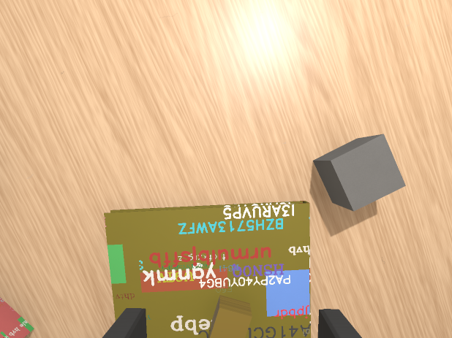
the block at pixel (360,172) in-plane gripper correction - Right: 3 inches, then up: 3 inches.
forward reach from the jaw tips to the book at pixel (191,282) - 3 inches.
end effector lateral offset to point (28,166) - Left: 6 inches.
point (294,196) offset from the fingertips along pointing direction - 4 inches.
